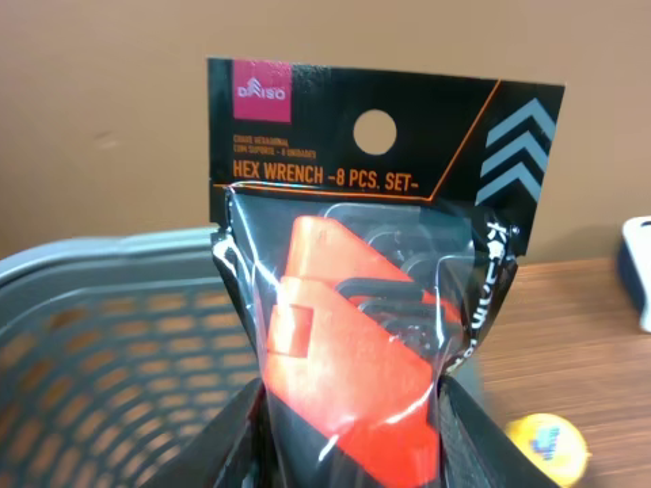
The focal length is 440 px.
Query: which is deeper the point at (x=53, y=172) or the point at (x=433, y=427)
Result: point at (x=53, y=172)
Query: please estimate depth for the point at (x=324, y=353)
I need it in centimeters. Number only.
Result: 8.4
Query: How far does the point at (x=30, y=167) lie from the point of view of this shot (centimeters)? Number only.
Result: 50.1
